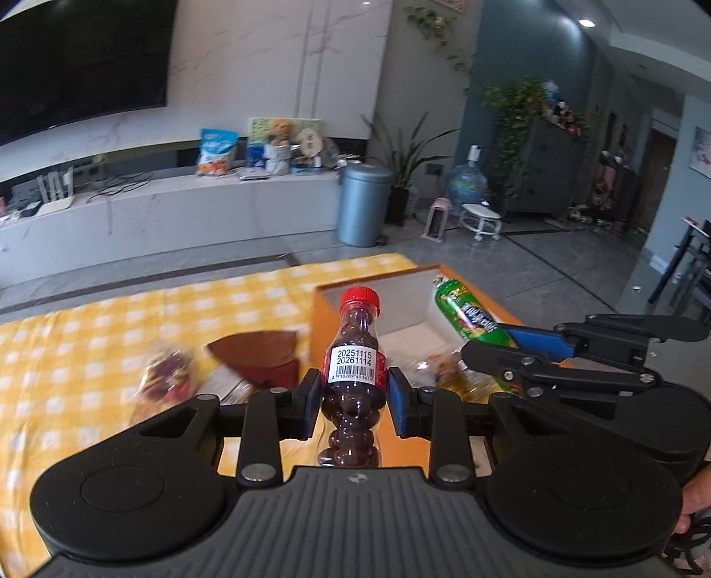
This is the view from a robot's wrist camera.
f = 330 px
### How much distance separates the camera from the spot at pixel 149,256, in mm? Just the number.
1323

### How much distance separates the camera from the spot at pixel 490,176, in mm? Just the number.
2385

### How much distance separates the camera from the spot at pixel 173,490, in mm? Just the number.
49

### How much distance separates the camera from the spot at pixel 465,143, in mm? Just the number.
2168

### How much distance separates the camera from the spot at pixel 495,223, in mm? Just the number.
2082

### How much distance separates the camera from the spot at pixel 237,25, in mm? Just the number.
1107

